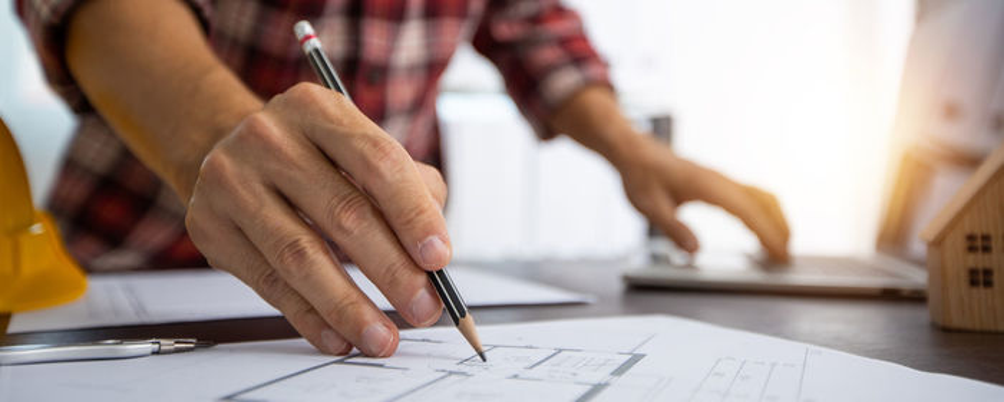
Which would the camera see as farther away: the white paper sheet @ (244, 300) or the pencil @ (433, 276)? Answer: the white paper sheet
Please compute the straight-line distance between the white paper sheet @ (244, 300) and the pencil @ (433, 276). No need to be exact. Answer: 20 cm
How long is the pencil @ (433, 276) in reality? No need to be exact. Answer: 20 cm
